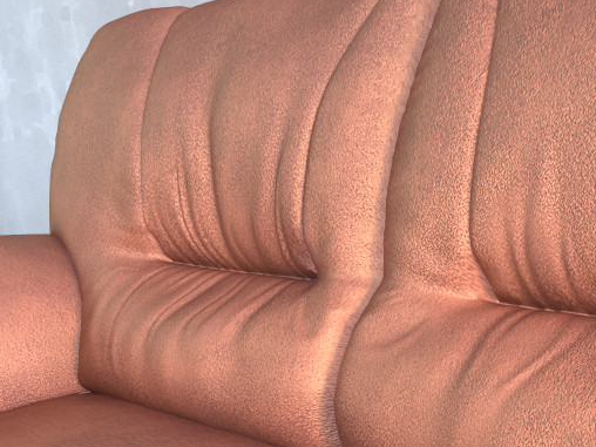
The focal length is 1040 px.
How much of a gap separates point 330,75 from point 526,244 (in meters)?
0.34

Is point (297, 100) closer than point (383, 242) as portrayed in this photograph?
No

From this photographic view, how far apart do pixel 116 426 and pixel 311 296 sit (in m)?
0.29

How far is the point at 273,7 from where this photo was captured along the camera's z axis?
52.7 inches

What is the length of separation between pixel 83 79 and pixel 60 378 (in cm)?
46

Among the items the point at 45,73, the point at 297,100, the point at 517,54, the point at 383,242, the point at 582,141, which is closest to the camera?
the point at 582,141

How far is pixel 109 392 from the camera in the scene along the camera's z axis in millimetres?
1378

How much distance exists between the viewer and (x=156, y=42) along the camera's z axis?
149 centimetres

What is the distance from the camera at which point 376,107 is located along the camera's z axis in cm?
114

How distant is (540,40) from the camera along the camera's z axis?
998 mm

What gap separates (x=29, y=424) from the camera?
4.17 feet

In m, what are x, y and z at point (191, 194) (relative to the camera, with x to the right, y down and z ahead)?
(-0.14, -0.04, 1.34)

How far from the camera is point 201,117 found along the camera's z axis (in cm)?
133

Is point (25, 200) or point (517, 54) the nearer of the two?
point (517, 54)

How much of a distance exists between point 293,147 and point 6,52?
2.68 meters

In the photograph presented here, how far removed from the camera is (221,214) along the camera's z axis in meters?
1.31

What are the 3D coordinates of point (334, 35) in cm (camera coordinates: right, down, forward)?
(4, -21, 122)

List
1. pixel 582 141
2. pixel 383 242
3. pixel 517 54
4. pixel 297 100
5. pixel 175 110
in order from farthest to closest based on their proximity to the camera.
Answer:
pixel 175 110 → pixel 297 100 → pixel 383 242 → pixel 517 54 → pixel 582 141

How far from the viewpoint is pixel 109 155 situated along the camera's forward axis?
145cm

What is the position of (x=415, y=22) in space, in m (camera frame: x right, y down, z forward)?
(0.13, -0.22, 1.17)

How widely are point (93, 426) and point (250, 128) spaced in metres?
0.41

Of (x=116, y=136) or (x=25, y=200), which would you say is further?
(x=25, y=200)

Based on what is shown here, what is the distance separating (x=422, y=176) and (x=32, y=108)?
8.99 ft
